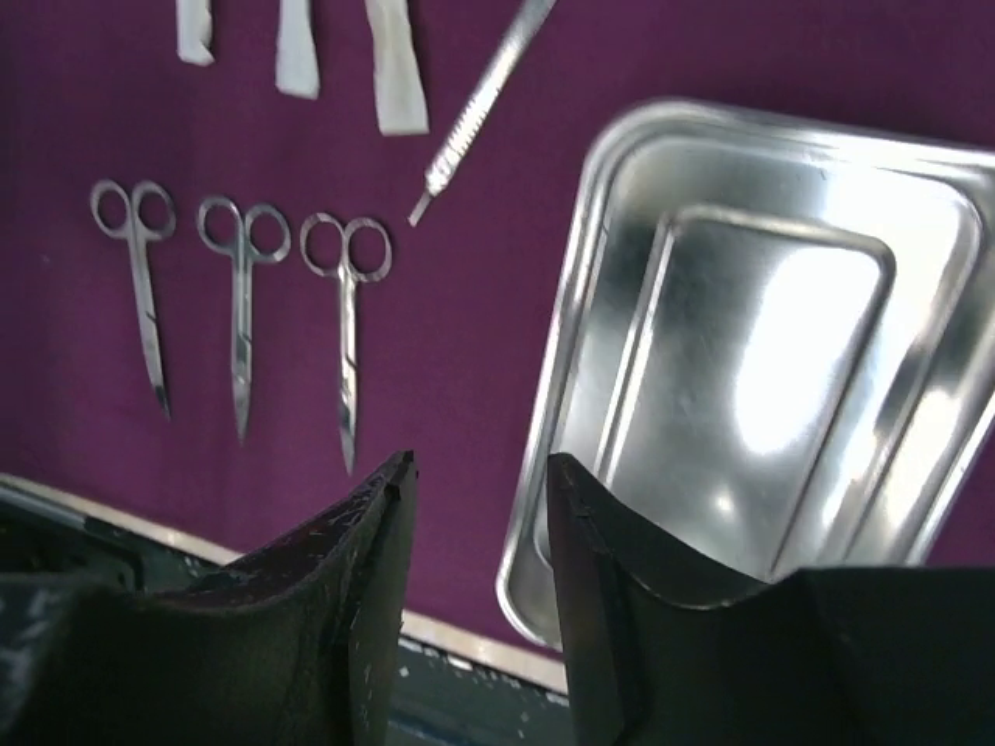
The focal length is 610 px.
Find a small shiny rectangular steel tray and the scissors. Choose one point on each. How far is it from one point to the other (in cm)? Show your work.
Small shiny rectangular steel tray: at (768, 366), depth ≈ 26.5 cm
Scissors: at (347, 275), depth ≈ 30.2 cm
Offset across the image ≈ 19.8 cm
Depth offset = 30.2 - 26.5 = 3.7 cm
Straight-line distance = sqrt(offset across the image^2 + depth offset^2) = sqrt(19.8^2 + 3.7^2) = 20.1 cm
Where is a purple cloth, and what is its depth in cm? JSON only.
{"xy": [101, 101], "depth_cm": 30.7}
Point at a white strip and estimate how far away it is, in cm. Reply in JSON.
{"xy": [401, 115], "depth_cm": 27.2}
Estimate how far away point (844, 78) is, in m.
0.227
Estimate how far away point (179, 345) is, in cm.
34.2
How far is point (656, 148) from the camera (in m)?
0.248
